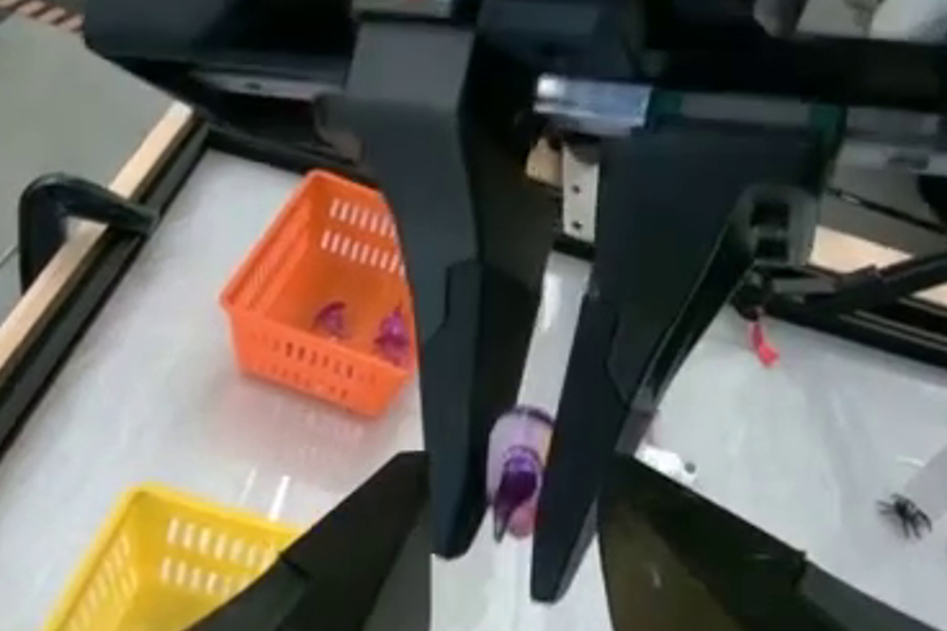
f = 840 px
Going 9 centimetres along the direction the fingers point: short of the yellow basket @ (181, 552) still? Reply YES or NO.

YES

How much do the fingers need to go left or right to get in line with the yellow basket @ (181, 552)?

To line the gripper up with the yellow basket @ (181, 552), it needs to move 0.125 metres left.

